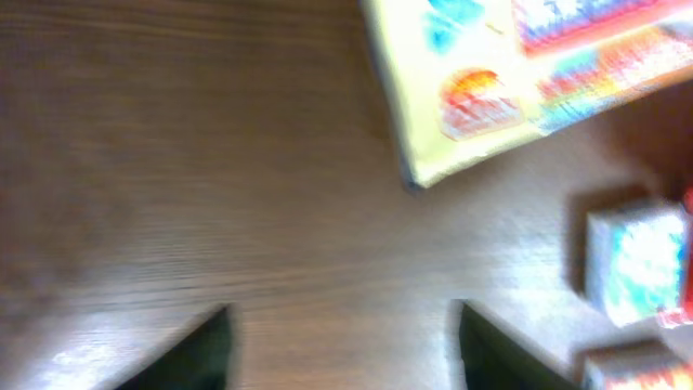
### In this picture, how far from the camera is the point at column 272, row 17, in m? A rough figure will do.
It's 0.18 m away.

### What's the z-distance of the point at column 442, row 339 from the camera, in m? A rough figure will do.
I'd estimate 0.26 m.

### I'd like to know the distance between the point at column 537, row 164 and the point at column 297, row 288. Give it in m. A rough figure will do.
My estimate is 0.18 m.

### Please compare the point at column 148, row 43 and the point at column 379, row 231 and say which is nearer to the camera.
The point at column 148, row 43 is closest.

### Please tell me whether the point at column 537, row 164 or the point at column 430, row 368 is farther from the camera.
Probably the point at column 430, row 368.

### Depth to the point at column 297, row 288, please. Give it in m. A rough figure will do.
Around 0.23 m.

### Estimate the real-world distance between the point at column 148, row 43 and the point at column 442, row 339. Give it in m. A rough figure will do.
That's roughly 0.27 m.

